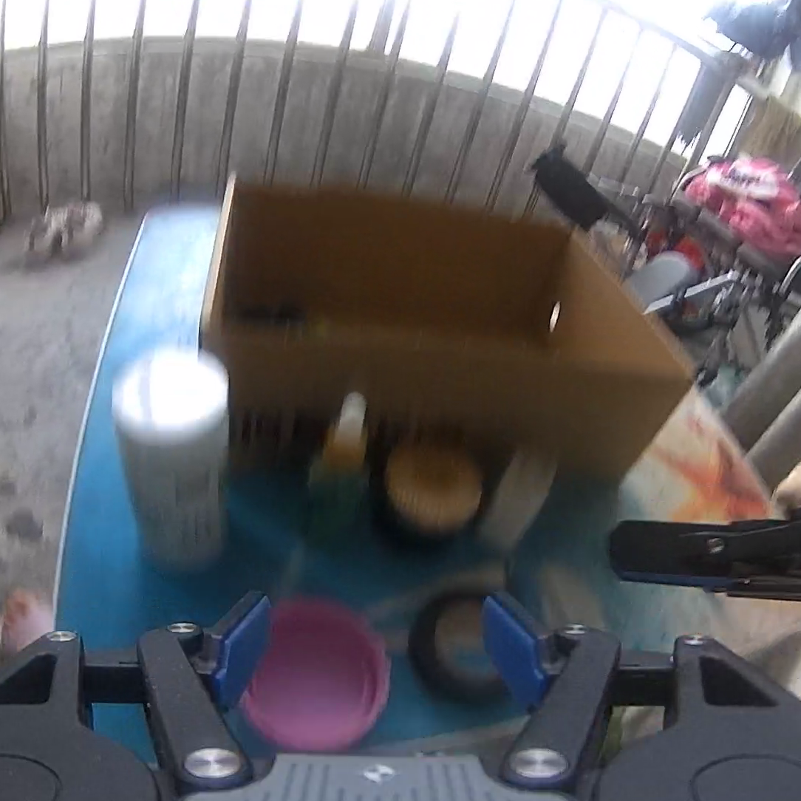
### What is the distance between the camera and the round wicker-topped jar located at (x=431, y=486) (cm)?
29.2 centimetres.

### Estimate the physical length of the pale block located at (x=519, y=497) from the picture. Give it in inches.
2.6 inches.

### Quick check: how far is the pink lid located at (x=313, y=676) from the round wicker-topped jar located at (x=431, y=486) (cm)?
11.5 centimetres.

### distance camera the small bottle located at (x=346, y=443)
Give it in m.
0.256 metres.

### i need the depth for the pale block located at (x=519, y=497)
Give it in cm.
30.7 centimetres.

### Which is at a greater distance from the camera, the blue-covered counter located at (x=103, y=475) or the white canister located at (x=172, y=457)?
The blue-covered counter.

